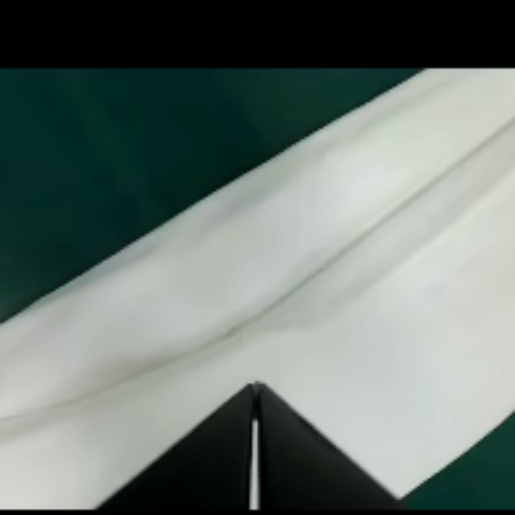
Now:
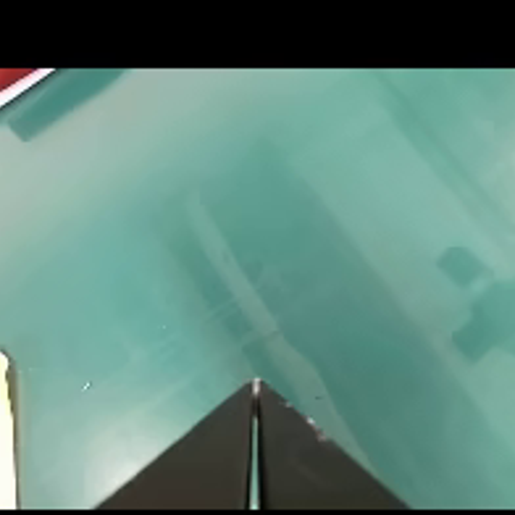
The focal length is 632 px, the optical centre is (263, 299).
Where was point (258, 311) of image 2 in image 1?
[182, 244]
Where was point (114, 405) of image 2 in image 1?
out of view
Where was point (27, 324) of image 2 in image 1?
out of view
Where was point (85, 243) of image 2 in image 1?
out of view
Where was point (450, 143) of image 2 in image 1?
out of view
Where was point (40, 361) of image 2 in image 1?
out of view
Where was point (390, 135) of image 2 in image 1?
out of view
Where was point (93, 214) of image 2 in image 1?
out of view
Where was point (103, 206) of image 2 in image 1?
out of view
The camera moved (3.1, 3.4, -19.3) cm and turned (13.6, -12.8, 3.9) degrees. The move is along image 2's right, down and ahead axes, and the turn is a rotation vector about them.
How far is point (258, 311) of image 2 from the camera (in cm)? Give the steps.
Same point in image 1: (182, 244)
Lens distortion: small
Corrected for the turn = (182, 244) rotated by (-13.6, 12.8, -3.9) degrees = (326, 396)
Shift in y = 396 - 311 = 85 px
Pixels from centre = 396 - 299 = 97 px
Depth = (focal length * move down - pixels from centre * move ahead) / shift = (632 * 3.4 - 97 * (-19.3)) / 85 = (2148.8 - (-1872.1)) / 85 = 4020.9 / 85 = 47.3 cm
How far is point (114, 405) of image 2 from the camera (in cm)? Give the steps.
Same point in image 1: out of view, so can't triangulate
Estimated depth ~ 46.9 cm
